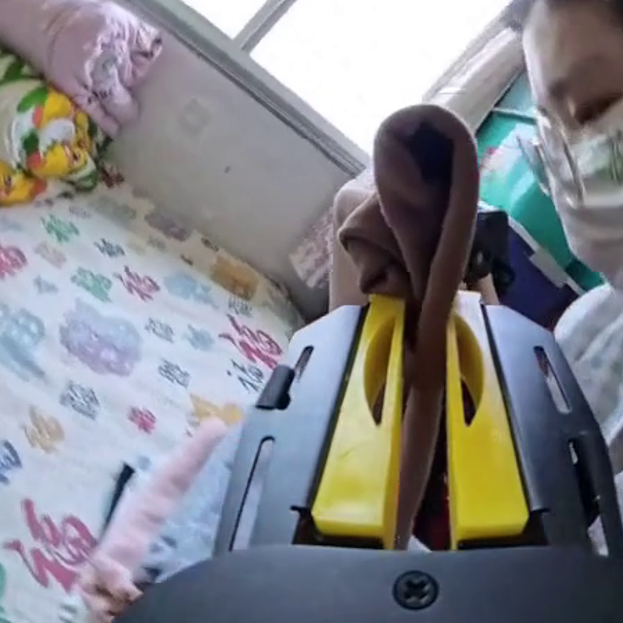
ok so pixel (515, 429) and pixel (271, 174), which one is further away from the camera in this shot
pixel (271, 174)
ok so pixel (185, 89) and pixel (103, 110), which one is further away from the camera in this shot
pixel (185, 89)
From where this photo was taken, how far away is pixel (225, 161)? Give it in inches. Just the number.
43.4
